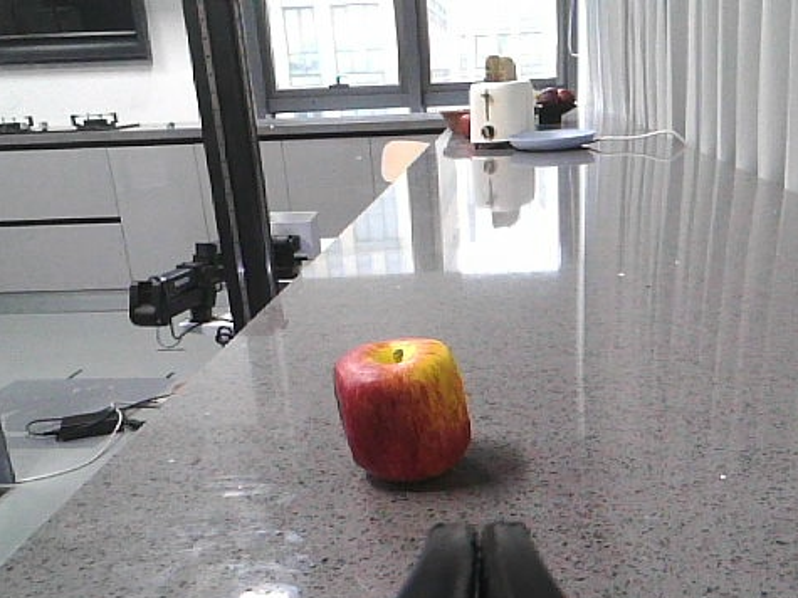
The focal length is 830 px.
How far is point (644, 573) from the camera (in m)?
0.34
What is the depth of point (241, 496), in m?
0.42
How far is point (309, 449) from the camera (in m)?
0.47
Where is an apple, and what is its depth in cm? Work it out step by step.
Pixel: (400, 409)
Opposite edges: (390, 340), (418, 480)
Size in the image = sqrt((418 - 390)^2 + (480 - 340)^2) = 143 px
Physical size: about 7.5 cm
Depth = focal length * physical size / size in the image = 830 * 7.5 / 143 = 43.5 cm
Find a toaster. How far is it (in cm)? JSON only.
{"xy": [498, 110], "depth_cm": 220.7}
